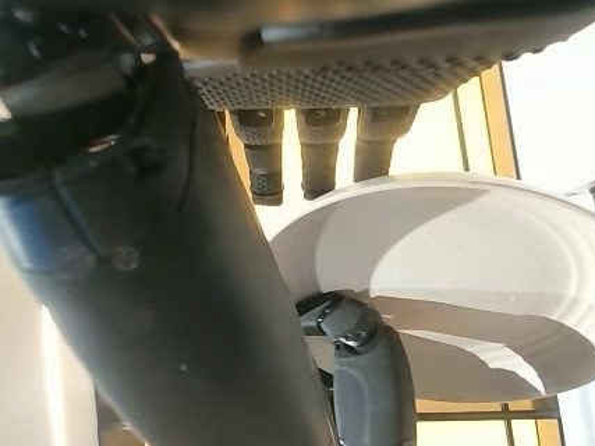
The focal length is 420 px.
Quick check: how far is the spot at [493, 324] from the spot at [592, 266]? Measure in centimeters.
6.3 cm.
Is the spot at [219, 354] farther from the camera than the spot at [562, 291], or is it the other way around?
The spot at [562, 291].
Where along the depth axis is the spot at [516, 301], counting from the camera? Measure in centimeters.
24.2 cm.
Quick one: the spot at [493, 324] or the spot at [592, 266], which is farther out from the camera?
The spot at [493, 324].
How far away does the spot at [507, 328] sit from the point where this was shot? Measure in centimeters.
25.3 cm.
